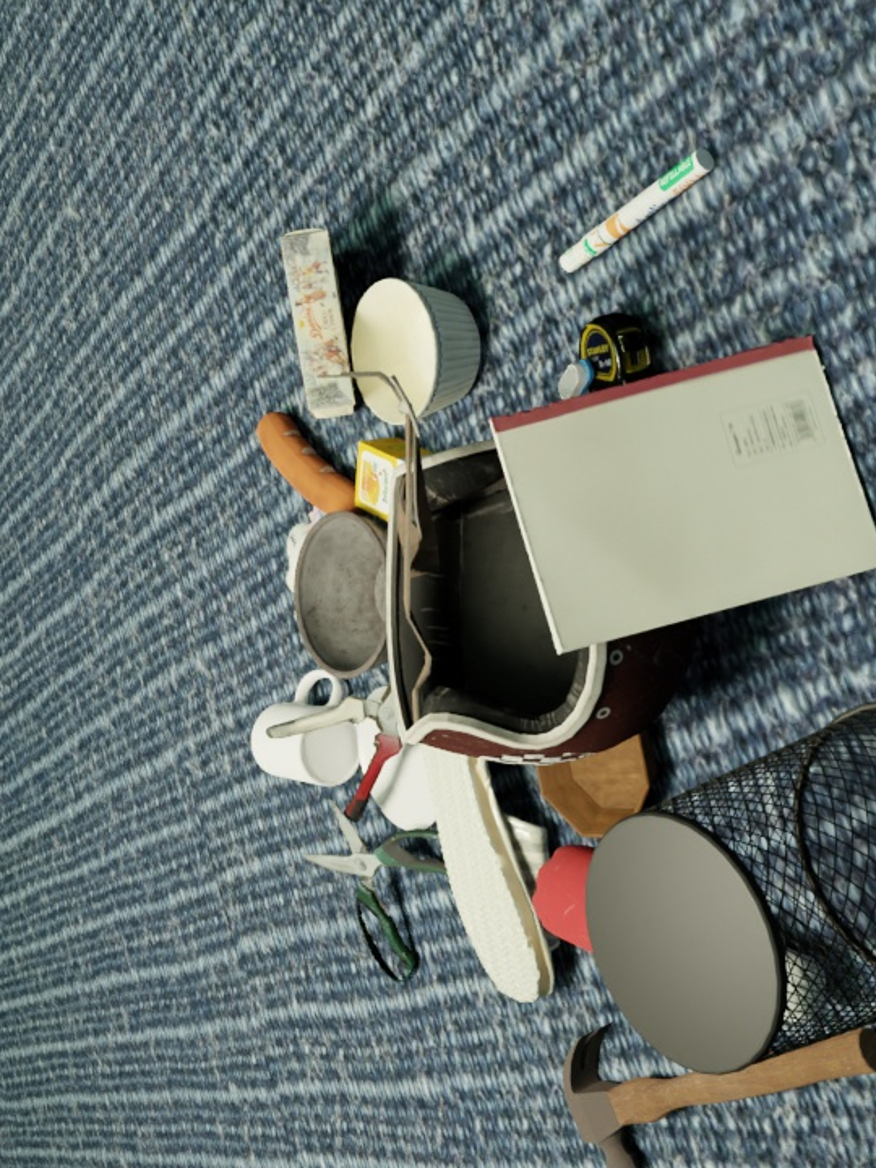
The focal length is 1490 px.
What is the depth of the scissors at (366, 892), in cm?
137.4
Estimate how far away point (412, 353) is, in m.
1.169
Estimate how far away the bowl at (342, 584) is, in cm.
130.6
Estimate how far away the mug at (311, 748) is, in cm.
144.2
